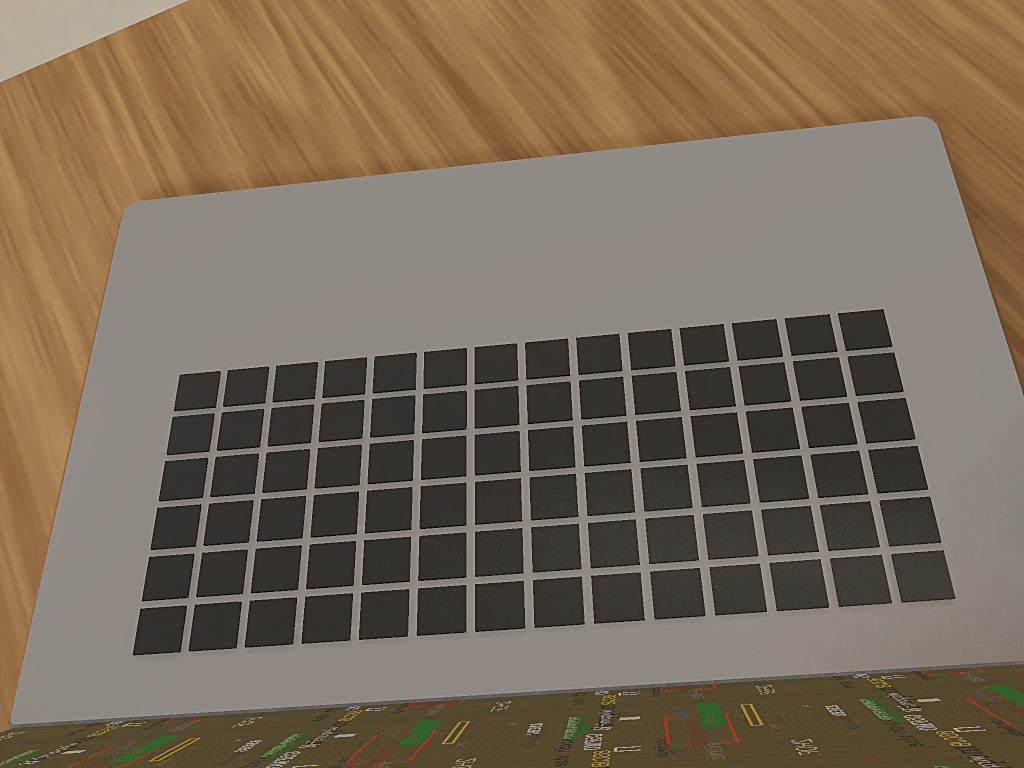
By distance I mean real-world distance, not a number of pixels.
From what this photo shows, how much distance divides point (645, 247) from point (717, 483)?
0.350 feet

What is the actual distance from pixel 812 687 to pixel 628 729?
2.64 inches

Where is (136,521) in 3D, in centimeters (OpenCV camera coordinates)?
(-13.3, 4.9, 40.7)

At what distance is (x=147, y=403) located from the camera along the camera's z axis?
1.426 feet

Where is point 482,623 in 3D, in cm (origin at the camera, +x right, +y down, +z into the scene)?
(-0.9, 7.7, 36.8)

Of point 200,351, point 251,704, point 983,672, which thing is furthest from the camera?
point 200,351

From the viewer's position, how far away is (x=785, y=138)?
0.466m

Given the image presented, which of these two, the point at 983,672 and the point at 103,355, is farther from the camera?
the point at 103,355

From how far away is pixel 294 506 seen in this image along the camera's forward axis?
400mm

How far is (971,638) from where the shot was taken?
0.346 m

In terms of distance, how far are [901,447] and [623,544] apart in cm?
9.8

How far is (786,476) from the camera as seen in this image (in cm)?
38.2

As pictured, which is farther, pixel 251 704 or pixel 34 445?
pixel 34 445

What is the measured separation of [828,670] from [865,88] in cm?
26.5

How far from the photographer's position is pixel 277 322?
448 millimetres

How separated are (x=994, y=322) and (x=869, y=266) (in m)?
0.048

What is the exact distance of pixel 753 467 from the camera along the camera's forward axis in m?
0.386

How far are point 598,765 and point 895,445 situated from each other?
0.187 m

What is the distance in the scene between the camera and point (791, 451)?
388 mm

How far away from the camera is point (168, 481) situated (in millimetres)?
413

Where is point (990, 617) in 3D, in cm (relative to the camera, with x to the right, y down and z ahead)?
(14.5, 7.1, 34.8)

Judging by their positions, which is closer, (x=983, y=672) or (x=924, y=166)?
(x=983, y=672)

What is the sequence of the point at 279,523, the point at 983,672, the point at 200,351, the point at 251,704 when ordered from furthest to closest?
the point at 200,351
the point at 279,523
the point at 251,704
the point at 983,672
